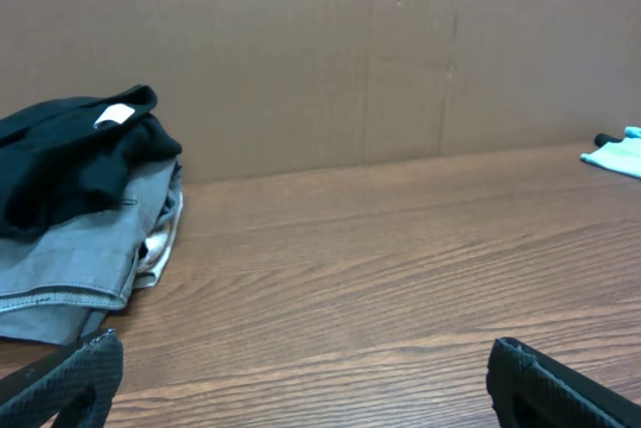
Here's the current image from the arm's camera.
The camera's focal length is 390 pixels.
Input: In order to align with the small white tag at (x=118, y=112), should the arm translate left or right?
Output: left
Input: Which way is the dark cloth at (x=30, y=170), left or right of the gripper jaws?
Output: left
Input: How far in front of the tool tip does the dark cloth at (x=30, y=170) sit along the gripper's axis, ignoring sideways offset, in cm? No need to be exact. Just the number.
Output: 22
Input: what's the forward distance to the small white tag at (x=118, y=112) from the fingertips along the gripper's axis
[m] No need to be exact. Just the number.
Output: 0.29
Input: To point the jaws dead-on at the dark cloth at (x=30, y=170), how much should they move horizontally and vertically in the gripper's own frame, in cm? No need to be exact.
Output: 22 left, then 3 down
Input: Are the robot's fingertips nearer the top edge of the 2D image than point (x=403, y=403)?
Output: yes
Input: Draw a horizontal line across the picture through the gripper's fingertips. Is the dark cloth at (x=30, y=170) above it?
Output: yes
